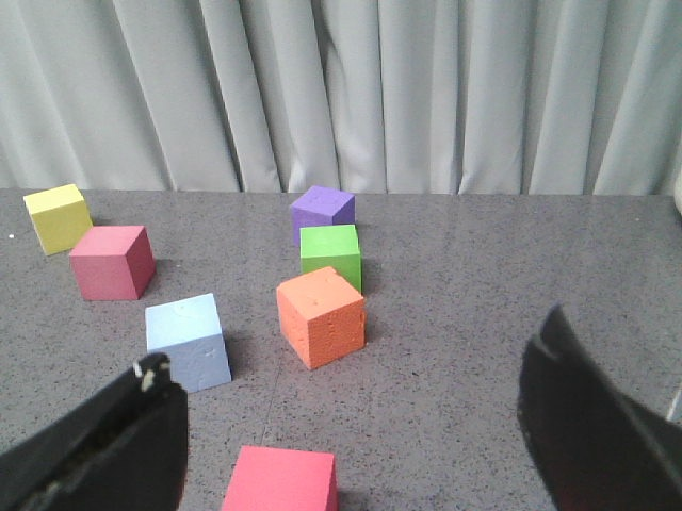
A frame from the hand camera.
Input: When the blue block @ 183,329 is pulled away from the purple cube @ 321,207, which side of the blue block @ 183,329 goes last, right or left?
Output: right
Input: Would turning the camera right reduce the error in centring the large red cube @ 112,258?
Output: no
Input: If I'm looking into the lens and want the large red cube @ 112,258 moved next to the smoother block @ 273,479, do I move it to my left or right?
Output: left
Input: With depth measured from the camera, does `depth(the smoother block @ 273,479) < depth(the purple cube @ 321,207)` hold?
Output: yes
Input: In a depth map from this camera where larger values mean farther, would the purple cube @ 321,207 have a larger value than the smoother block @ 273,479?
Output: yes
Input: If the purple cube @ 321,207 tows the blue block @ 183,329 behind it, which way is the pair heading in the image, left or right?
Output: right
